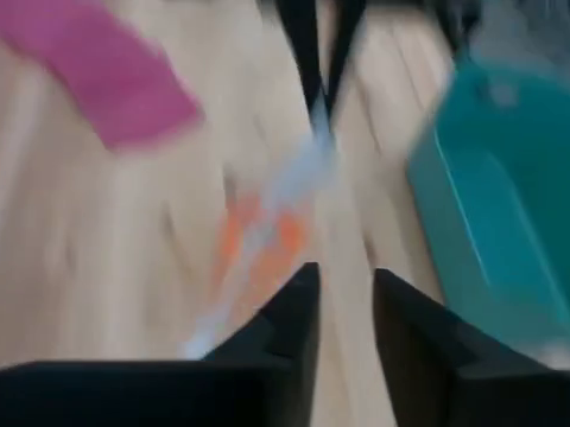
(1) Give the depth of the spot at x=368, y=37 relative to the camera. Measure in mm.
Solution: 540
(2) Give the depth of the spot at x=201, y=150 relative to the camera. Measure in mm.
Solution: 377
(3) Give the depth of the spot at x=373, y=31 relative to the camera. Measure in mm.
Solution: 550
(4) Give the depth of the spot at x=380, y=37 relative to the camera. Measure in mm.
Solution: 548
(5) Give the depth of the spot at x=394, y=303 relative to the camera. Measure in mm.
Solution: 82
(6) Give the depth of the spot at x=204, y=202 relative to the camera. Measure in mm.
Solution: 350
